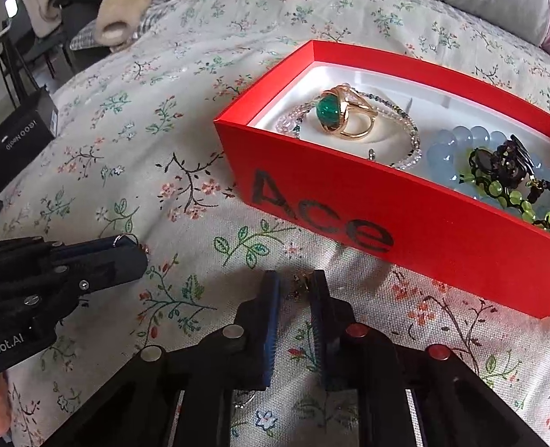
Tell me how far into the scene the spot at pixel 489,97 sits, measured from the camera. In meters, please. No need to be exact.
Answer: Approximately 0.10 meters.
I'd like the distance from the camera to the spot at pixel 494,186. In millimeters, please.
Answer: Approximately 79 millimeters.
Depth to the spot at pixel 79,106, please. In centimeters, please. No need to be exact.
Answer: Approximately 25 centimeters.
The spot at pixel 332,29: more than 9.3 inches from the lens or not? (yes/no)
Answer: Yes.
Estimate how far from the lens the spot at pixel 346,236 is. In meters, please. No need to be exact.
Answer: Approximately 0.12 meters.
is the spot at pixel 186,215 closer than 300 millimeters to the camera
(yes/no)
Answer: Yes.
